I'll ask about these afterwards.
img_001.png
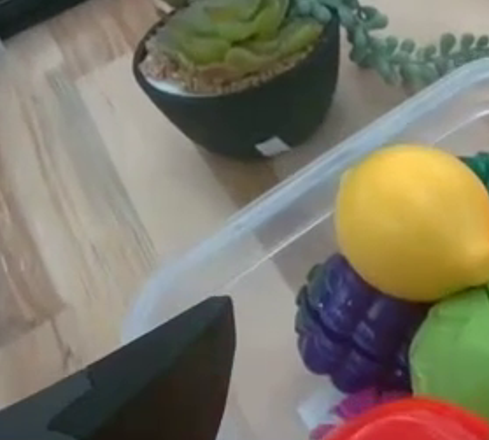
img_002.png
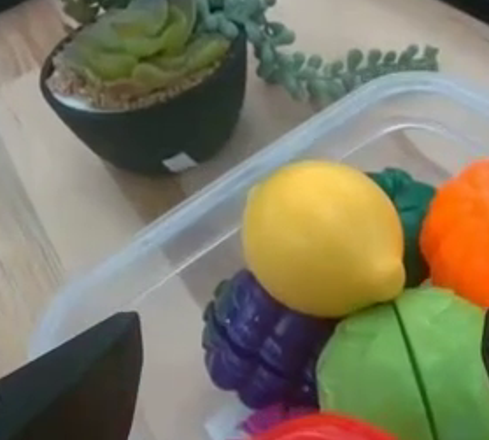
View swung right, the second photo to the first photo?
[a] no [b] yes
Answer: a
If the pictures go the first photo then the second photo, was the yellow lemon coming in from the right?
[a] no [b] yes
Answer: b
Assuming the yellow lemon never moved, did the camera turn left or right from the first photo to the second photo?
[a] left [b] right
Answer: b
